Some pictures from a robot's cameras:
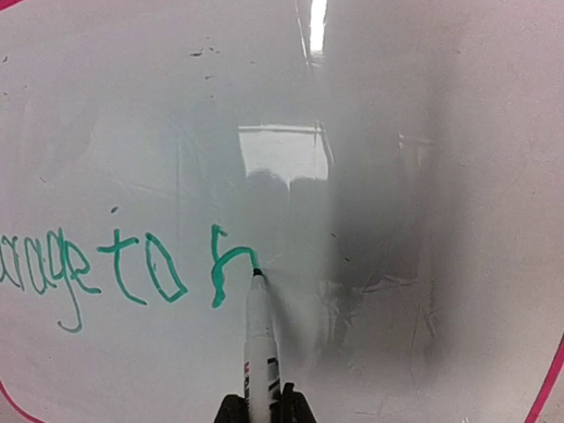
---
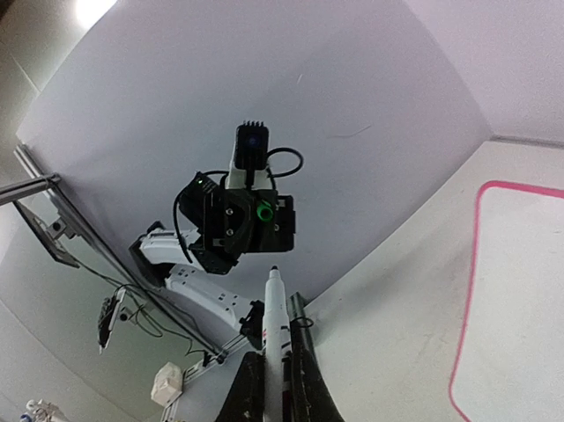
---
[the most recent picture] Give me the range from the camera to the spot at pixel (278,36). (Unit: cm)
About 66.5cm.
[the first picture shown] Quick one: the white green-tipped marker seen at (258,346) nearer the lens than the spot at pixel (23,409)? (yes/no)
Yes.
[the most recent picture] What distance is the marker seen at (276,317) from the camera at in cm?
About 10.5cm.
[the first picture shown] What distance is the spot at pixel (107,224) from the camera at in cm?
About 14.4cm.
